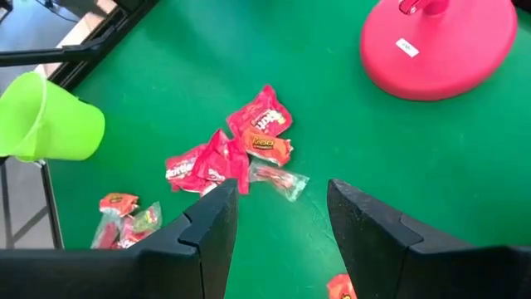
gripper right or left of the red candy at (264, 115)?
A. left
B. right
B.
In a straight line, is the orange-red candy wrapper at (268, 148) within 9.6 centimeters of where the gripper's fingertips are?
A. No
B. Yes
A.
